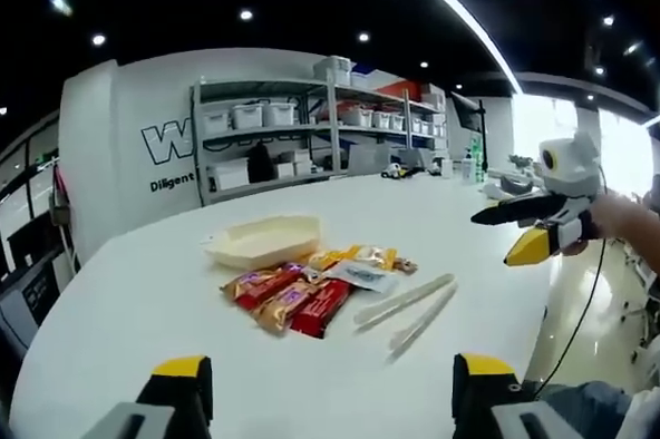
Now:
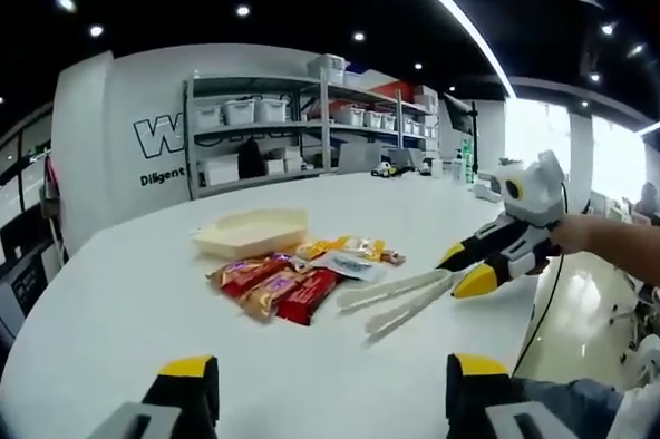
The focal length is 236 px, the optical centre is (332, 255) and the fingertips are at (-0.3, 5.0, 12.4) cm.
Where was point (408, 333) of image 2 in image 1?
[420, 343]
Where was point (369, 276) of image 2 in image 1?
[382, 287]
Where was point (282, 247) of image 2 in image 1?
[295, 257]
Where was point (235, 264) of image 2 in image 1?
[248, 275]
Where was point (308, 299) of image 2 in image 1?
[321, 311]
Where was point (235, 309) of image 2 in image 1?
[249, 322]
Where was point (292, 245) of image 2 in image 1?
[305, 255]
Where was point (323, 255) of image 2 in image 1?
[336, 265]
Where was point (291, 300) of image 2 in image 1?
[305, 313]
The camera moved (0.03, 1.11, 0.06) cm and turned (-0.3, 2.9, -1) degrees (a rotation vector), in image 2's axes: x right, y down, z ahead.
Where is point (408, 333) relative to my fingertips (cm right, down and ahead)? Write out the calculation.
Same point in image 1: (420, 343)
Lens distortion: too large to triangulate
Depth by eye ≈ 18.8 cm
Right of the camera ≈ 6.6 cm
Down from the camera ≈ 6.7 cm
From the fingertips = (right, down, depth) − fingertips = (6.6, 6.7, 18.8) − (-0.3, 5.0, 12.4) = (6.9, 1.7, 6.4) cm
Is that point where the fingertips would close? no
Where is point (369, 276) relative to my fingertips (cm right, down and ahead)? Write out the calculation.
Same point in image 1: (382, 287)
Lens distortion: small
With the camera's turn undone = (382, 287) rotated by (0.3, -2.9, 1) degrees = (369, 286)
Shift in y = 286 − 276 = 10 px
Pixels from centre = 286 − 255 = 31 px
Depth = (focal length × move down − pixels from centre × move ahead) ÷ shift = (236 × 1.11 − 31 × 0.06) ÷ 10 = (261.96 − 1.86) ÷ 10 = 260.1 ÷ 10 = 26.0 cm
Right of the camera ≈ 4.2 cm
Down from the camera ≈ 2.4 cm
From the fingertips = (right, down, depth) − fingertips = (4.2, 2.4, 26.0) − (-0.3, 5.0, 12.4) = (4.5, -2.6, 13.6) cm
Is that point where the fingertips would close? no
